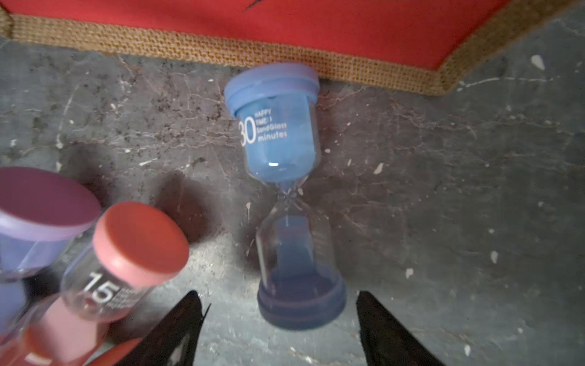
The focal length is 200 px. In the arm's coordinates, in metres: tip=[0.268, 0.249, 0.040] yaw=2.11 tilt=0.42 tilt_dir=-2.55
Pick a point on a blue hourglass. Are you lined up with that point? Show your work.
Blue hourglass: at (280, 133)
Going straight down, the gripper lands at: (284, 300)
Offset right in the picture ≈ -0.001 m
Offset up in the picture ≈ 0.070 m
Picture right, in the arm's axes = (cos(yaw), sin(yaw)) = (cos(2.11), sin(2.11)) = (-0.513, 0.858)
Picture up, in the arm's axes = (-sin(yaw), cos(yaw)) = (-0.858, -0.513)
Move = offset right × picture right + offset up × picture up = -0.001 × (-0.513, 0.858) + 0.070 × (-0.858, -0.513) = (-0.060, -0.037) m
New position = tip + move = (0.268, 0.249) + (-0.060, -0.037) = (0.208, 0.212) m
Distance to move = √((-0.060)² + (-0.037)²) = 0.070 m
Lined up (within 0.02 m)? 0.070 ≥ 0.02, so no
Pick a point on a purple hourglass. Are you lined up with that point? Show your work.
Purple hourglass: at (40, 202)
Going straight down, the gripper lands at: (284, 300)
Offset right in the picture ≈ -0.115 m
Offset up in the picture ≈ 0.041 m
Picture right, in the arm's axes = (cos(yaw), sin(yaw)) = (cos(2.11), sin(2.11)) = (-0.513, 0.858)
Picture up, in the arm's axes = (-sin(yaw), cos(yaw)) = (-0.858, -0.513)
Move = offset right × picture right + offset up × picture up = -0.115 × (-0.513, 0.858) + 0.041 × (-0.858, -0.513) = (0.024, -0.120) m
New position = tip + move = (0.268, 0.249) + (0.024, -0.120) = (0.292, 0.129) m
Distance to move = √(0.024² + (-0.120)²) = 0.122 m
Lined up (within 0.02 m)? 0.122 ≥ 0.02, so no
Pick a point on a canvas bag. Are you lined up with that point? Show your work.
Canvas bag: at (317, 25)
Going straight down, the gripper lands at: (284, 300)
Offset right in the picture ≈ 0.015 m
Offset up in the picture ≈ 0.123 m
Picture right, in the arm's axes = (cos(yaw), sin(yaw)) = (cos(2.11), sin(2.11)) = (-0.513, 0.858)
Picture up, in the arm's axes = (-sin(yaw), cos(yaw)) = (-0.858, -0.513)
Move = offset right × picture right + offset up × picture up = 0.015 × (-0.513, 0.858) + 0.123 × (-0.858, -0.513) = (-0.113, -0.050) m
New position = tip + move = (0.268, 0.249) + (-0.113, -0.050) = (0.155, 0.199) m
Distance to move = √((-0.113)² + (-0.050)²) = 0.124 m
Lined up (within 0.02 m)? 0.124 ≥ 0.02, so no
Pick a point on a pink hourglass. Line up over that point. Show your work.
Pink hourglass: at (127, 253)
Going straight down, the gripper lands at: (284, 300)
Offset right in the picture ≈ -0.065 m
Offset up in the picture ≈ 0.024 m
Picture right, in the arm's axes = (cos(yaw), sin(yaw)) = (cos(2.11), sin(2.11)) = (-0.513, 0.858)
Picture up, in the arm's axes = (-sin(yaw), cos(yaw)) = (-0.858, -0.513)
Move = offset right × picture right + offset up × picture up = -0.065 × (-0.513, 0.858) + 0.024 × (-0.858, -0.513) = (0.013, -0.068) m
New position = tip + move = (0.268, 0.249) + (0.013, -0.068) = (0.281, 0.181) m
Distance to move = √(0.013² + (-0.068)²) = 0.069 m
Lined up to begin with (within 0.02 m)? 0.069 ≥ 0.02, so no
